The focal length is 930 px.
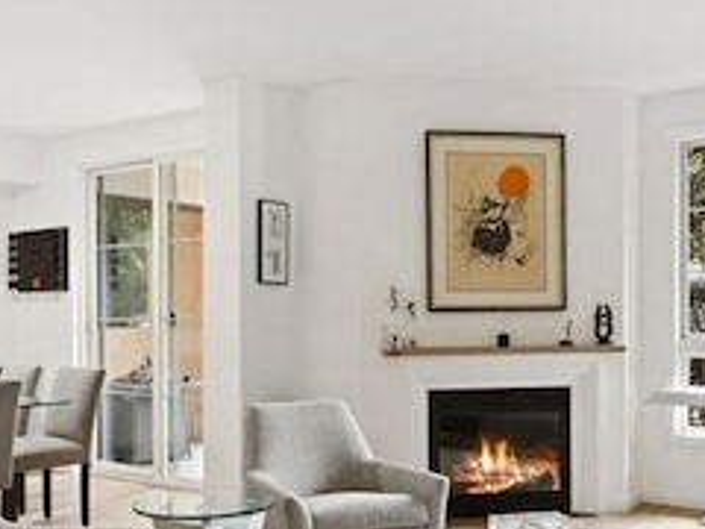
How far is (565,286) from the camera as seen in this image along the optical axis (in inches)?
213

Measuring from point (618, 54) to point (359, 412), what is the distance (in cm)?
241

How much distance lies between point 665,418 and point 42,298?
15.1 feet

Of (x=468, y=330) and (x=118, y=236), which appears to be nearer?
(x=468, y=330)

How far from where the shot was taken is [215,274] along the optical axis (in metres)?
5.45

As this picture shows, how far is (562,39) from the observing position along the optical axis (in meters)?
4.56

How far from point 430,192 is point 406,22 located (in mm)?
1255

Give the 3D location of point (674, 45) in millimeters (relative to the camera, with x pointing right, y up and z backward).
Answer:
(1619, 1092, -4593)

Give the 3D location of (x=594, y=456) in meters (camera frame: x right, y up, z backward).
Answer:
(1.43, -1.13, -5.30)

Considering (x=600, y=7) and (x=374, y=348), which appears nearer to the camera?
(x=600, y=7)

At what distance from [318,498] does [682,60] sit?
2.95 metres

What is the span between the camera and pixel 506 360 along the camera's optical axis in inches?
207

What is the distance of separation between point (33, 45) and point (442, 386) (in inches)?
109

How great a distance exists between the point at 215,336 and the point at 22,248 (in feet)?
8.63

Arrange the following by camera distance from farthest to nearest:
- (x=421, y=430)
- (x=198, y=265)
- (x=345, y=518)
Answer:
(x=198, y=265), (x=421, y=430), (x=345, y=518)

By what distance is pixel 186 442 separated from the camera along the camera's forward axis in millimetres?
6532

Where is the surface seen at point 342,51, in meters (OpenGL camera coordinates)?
(-0.04, 1.08, -4.83)

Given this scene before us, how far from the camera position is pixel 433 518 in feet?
13.2

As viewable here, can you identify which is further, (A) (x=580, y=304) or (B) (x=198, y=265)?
(B) (x=198, y=265)

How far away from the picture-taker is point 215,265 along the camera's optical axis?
5.45 metres

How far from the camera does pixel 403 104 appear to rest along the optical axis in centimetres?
538

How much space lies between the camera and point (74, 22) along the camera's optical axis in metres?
4.47

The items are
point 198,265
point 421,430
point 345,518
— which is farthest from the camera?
point 198,265
